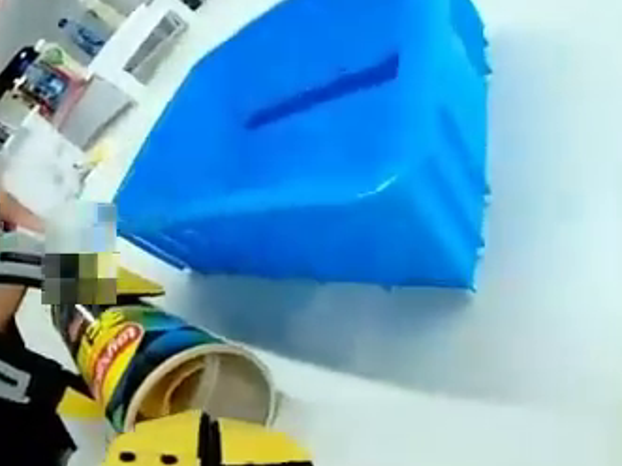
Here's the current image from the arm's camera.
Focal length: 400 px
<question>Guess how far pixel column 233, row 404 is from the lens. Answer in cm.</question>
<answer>15.0 centimetres</answer>
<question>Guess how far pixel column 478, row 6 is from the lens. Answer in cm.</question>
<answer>21.4 centimetres</answer>
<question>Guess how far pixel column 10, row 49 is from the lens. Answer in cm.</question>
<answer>103.2 centimetres</answer>
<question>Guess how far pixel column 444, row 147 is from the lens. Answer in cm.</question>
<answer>11.5 centimetres</answer>
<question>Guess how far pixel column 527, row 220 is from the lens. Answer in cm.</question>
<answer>13.8 centimetres</answer>
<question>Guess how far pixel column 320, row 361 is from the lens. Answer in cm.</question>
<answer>16.9 centimetres</answer>
